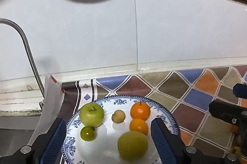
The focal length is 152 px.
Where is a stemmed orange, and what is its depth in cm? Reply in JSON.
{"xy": [140, 111], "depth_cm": 28.4}
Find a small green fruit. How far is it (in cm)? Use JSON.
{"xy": [87, 133], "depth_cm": 25.7}
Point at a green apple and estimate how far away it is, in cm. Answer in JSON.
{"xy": [91, 114], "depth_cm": 27.2}
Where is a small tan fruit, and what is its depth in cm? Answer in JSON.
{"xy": [118, 116], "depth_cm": 29.0}
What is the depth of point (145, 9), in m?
0.31
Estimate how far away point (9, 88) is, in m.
0.40
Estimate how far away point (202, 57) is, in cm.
37.8
